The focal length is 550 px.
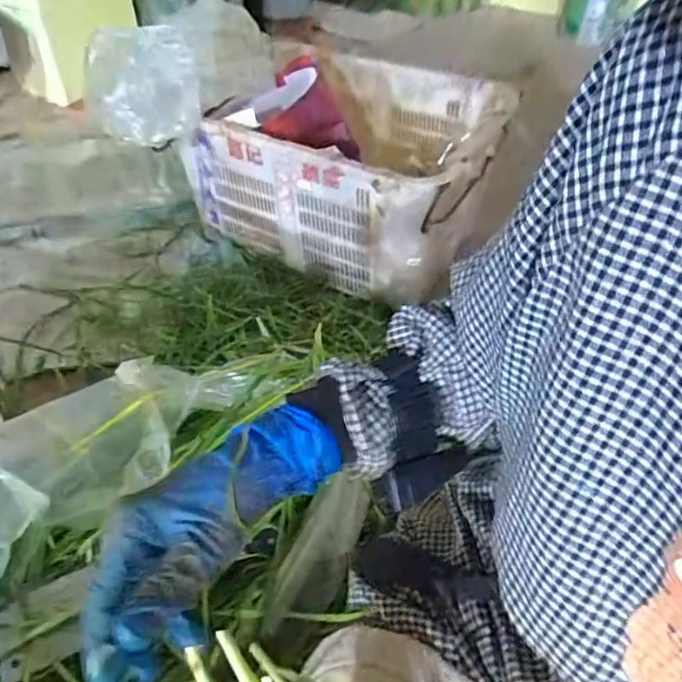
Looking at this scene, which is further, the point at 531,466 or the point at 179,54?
the point at 179,54

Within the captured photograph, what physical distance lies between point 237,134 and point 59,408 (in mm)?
656

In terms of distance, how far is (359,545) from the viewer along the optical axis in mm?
591

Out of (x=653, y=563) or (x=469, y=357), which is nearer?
(x=653, y=563)

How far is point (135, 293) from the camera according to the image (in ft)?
3.962

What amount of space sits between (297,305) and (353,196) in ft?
0.866

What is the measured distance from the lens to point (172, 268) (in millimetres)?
1295

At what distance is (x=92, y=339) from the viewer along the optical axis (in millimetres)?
1166

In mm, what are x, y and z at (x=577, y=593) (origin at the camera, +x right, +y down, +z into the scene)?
(110, 118, 257)

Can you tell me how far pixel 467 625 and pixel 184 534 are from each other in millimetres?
197

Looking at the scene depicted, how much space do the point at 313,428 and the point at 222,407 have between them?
41.4 cm

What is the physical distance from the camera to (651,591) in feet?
0.786

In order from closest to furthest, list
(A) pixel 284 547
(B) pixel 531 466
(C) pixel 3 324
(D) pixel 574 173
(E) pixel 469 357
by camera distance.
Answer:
(D) pixel 574 173 < (B) pixel 531 466 < (E) pixel 469 357 < (A) pixel 284 547 < (C) pixel 3 324

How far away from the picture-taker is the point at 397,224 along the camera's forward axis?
1.030m

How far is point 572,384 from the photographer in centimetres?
23.5

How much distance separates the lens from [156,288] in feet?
4.045

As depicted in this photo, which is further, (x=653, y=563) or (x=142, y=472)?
(x=142, y=472)

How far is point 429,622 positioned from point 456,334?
185 mm

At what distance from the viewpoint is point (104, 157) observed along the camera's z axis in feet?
5.370

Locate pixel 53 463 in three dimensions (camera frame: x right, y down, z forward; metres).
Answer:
(-0.312, 0.133, 0.598)

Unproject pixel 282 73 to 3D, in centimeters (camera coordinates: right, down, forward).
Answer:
(-13.7, -62.6, 129.0)

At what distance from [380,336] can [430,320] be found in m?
0.703

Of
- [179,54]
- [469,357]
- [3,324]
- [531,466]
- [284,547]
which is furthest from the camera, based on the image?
[3,324]
